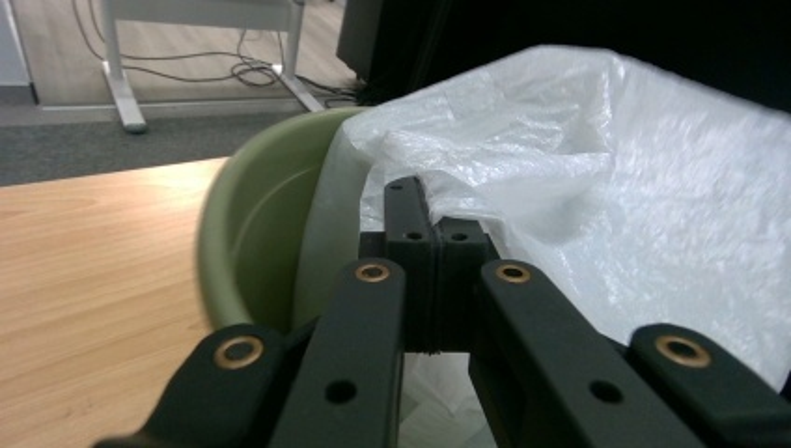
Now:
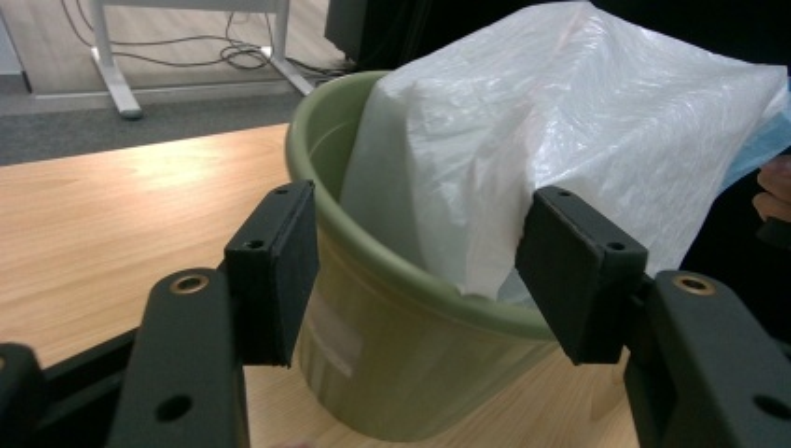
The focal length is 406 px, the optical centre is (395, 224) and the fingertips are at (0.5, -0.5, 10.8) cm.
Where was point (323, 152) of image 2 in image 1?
[285, 200]
